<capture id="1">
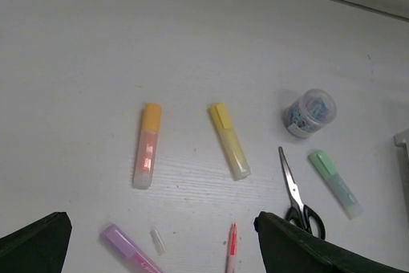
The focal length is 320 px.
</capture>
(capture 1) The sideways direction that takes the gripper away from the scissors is left.
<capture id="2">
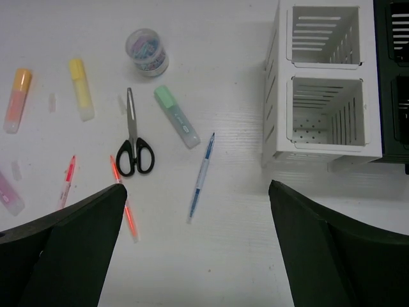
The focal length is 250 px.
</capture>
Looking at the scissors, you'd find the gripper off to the right in this shot.
